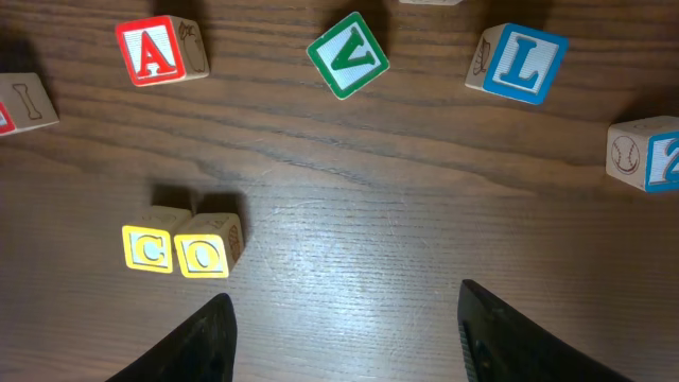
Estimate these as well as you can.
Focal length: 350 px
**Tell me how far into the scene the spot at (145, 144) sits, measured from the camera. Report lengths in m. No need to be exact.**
0.21m

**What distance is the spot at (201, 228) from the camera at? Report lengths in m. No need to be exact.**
0.21m

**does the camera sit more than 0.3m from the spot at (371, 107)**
No

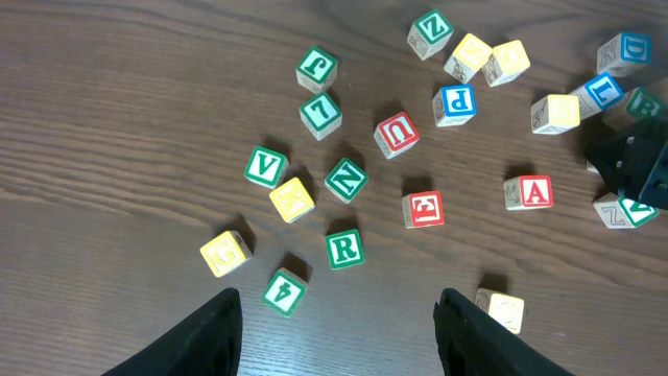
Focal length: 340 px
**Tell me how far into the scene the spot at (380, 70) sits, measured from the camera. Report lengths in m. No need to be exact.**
0.35m

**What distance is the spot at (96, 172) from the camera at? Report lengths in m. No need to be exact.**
0.33m

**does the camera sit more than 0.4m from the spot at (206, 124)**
No

